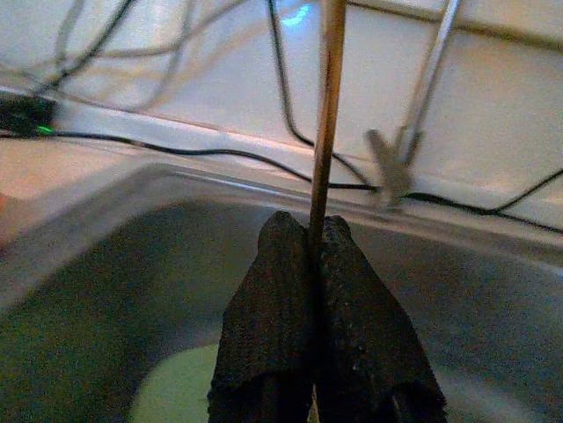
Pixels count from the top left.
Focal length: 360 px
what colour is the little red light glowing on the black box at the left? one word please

green

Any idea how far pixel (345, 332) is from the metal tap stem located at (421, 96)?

Approximately 34.3cm.

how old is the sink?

i can't tell the sink's age from a photo.

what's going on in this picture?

a dark gripper is holding a thin brownish rod over a metal sink, with loose cables and a pale wall behind it.

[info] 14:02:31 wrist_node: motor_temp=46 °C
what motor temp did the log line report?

the log line reported a motor temp of 46 °c.

